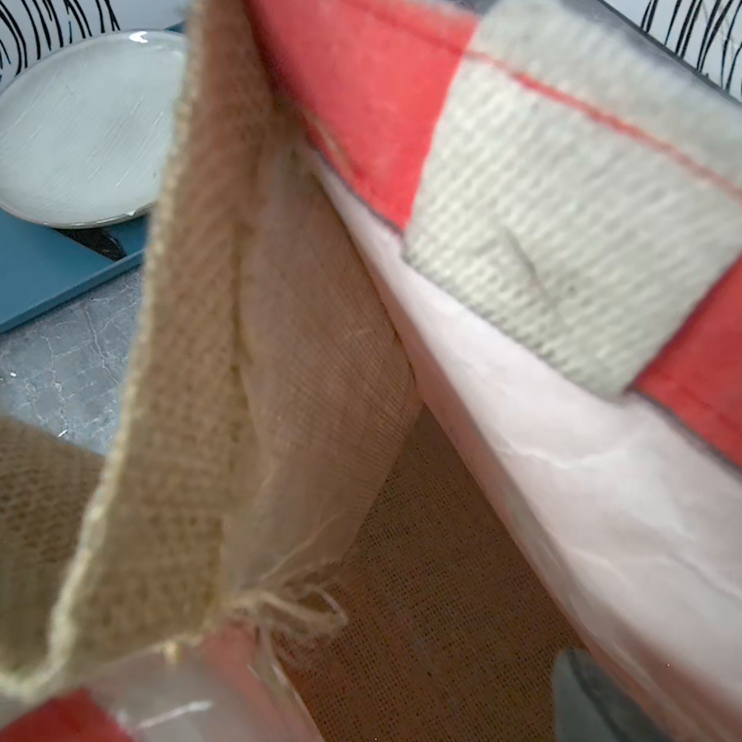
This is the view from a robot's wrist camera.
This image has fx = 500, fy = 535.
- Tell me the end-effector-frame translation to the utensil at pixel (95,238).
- For the tool tip to get to the utensil at pixel (95,238), move it 208 mm to the left, 21 mm up and 309 mm forward.
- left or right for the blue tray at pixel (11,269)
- In the photo, the blue tray at pixel (11,269) is found to the left of the gripper.
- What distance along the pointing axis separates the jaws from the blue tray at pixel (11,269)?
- The approach depth from the fingertips to the blue tray at pixel (11,269) is about 294 mm.
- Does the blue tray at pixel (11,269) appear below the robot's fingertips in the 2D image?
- No.
